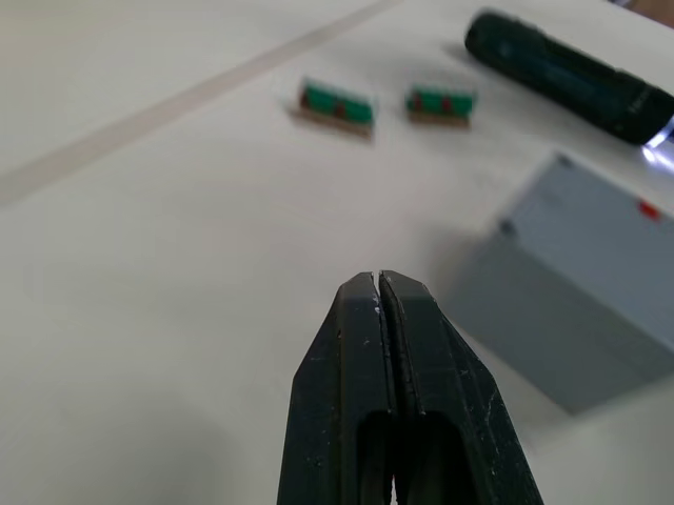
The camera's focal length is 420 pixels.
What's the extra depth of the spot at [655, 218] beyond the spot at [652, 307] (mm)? roughly 38 millimetres
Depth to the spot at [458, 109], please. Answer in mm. roughly 274 millimetres
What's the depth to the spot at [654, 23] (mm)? roughly 525 millimetres
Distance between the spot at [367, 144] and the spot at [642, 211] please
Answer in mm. roughly 144 millimetres
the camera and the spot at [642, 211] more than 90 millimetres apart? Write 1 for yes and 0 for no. 1
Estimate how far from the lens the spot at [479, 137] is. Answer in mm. roughly 283 millimetres
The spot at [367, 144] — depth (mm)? roughly 251 millimetres
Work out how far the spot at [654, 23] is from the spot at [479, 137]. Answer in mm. roughly 446 millimetres
